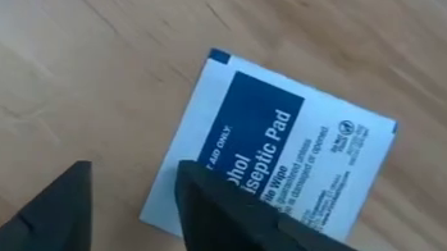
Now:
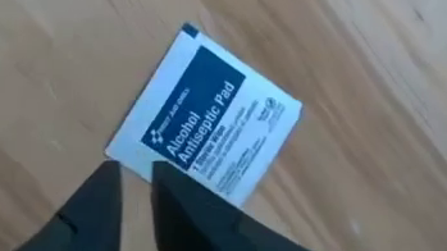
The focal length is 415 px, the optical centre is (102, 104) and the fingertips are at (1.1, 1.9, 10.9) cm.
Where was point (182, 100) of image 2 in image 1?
[223, 142]
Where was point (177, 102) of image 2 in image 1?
[217, 145]
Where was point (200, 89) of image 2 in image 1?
[244, 125]
